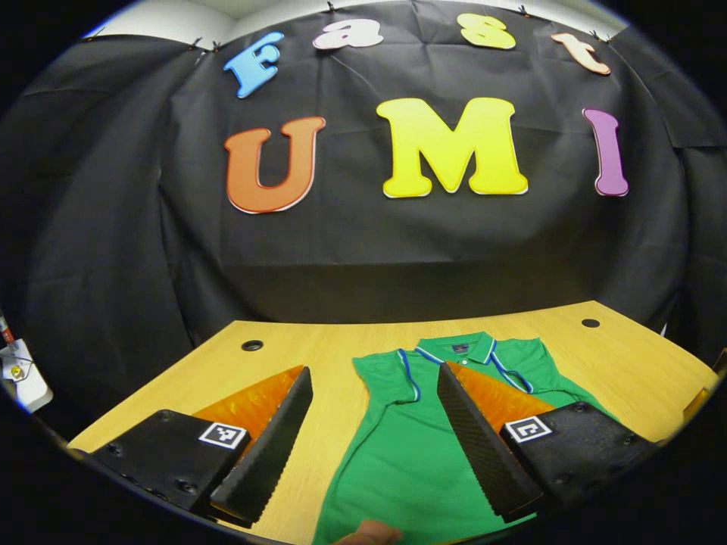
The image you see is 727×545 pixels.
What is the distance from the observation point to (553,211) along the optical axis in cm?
43.4

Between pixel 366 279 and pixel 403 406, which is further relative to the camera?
pixel 366 279

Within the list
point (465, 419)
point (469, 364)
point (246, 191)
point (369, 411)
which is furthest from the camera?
point (246, 191)

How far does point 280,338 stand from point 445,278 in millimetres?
427

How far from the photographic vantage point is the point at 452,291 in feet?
1.739

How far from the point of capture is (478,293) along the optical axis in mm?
522

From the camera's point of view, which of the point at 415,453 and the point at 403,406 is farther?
the point at 403,406

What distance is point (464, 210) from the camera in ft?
1.551

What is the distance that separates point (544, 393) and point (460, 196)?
46.2 centimetres

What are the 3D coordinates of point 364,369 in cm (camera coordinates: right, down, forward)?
(-0.1, 20.0, 41.2)

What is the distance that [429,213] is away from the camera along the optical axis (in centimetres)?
48.5

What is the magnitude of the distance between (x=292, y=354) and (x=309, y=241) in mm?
289

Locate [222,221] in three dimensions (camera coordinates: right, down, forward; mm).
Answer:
(-393, -159, 576)

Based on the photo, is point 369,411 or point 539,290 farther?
point 539,290

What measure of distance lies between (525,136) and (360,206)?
464 millimetres

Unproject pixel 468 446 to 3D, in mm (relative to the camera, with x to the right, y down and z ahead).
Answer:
(45, 91, 76)

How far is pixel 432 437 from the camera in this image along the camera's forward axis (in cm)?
23.3

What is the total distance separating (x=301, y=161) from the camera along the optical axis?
0.510 meters

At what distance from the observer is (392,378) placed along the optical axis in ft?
1.221

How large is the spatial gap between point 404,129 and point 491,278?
1.441 feet

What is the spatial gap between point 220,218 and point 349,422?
62.7 centimetres

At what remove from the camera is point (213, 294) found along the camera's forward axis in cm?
64.2

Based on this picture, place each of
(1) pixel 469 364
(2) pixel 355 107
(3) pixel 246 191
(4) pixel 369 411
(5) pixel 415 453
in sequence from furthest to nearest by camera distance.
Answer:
(3) pixel 246 191 → (2) pixel 355 107 → (1) pixel 469 364 → (4) pixel 369 411 → (5) pixel 415 453
